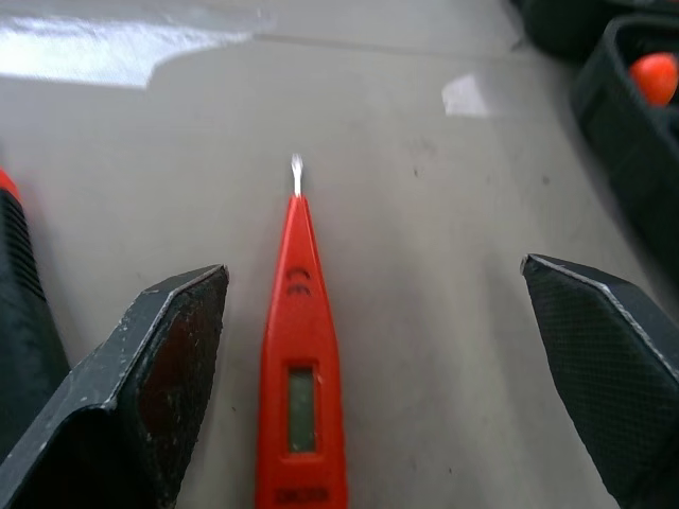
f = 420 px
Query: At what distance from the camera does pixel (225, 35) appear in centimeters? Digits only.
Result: 16.1
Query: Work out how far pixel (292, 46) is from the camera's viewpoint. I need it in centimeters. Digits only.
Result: 16.4
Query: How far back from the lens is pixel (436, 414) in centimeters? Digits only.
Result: 10.1
